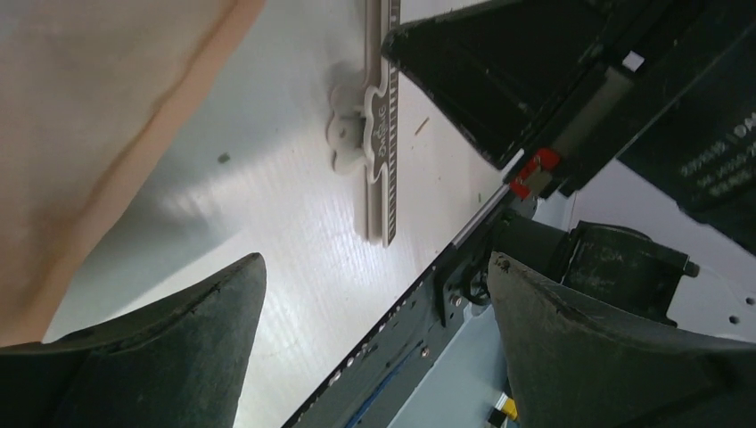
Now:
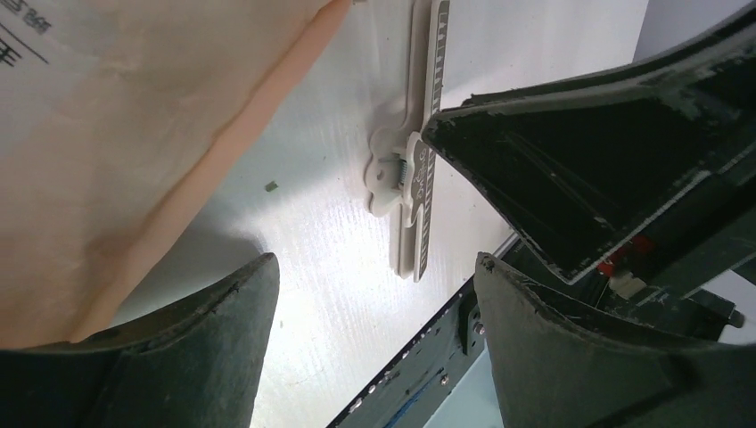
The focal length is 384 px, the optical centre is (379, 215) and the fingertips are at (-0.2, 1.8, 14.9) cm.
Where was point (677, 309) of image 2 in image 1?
[636, 265]
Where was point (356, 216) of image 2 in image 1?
[318, 180]
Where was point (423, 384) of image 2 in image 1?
[404, 357]
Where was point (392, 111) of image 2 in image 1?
[351, 69]
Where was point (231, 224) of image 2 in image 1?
[185, 197]
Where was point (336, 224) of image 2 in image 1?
[298, 191]
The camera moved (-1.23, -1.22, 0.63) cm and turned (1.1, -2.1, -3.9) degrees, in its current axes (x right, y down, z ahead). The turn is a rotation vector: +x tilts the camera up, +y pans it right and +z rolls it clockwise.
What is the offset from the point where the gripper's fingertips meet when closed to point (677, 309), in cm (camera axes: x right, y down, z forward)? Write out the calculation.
In image 1: (636, 265)
Lens distortion: small
Without the rotation = (636, 265) rotated by (-1.1, 2.1, 3.9) degrees = (653, 292)
Parallax in x = 653 - 677 = -24 px
Pixels from centre = 653 - 379 = 274 px
Depth = (focal length × move right - pixels from centre × move ahead) / parallax = (384 × (-1.23) - 274 × 0.63) / (-24) = (-472.32 - 172.62) / (-24) = -644.94 / (-24) = 26.9 cm
Right of the camera ≈ 21.1 cm
Down from the camera ≈ 6.7 cm
Offset = (right, down, depth) - fingertips = (21.1, 6.7, 26.9) - (-0.2, 1.8, 14.9) = (21.3, 4.9, 12.0) cm
Between the fingers? no
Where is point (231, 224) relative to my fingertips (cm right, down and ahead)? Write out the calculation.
In image 1: (185, 197)
Lens distortion: small
Without the rotation = (185, 197) rotated by (-1.1, 2.1, 3.9) degrees = (204, 192)
Parallax in y = 192 - 224 = -32 px
Pixels from centre = 192 - 215 = -23 px
Depth = (focal length × move down - pixels from centre × move ahead) / parallax = (384 × (-1.22) - (-23) × 0.63) / (-32) = (-468.48 - (-14.49)) / (-32) = -453.99 / (-32) = 14.2 cm
Right of the camera = (x - centre x) × depth / focal length = (231 - 379) × 14.2 / 384 = -5.5 cm
Down from the camera = (y - centre y) × depth / focal length = (224 - 215) × 14.2 / 384 = 0.3 cm
Offset = (right, down, depth) - fingertips = (-5.5, 0.3, 14.2) - (-0.2, 1.8, 14.9) = (-5.3, -1.5, -0.7) cm
Between the fingers? no
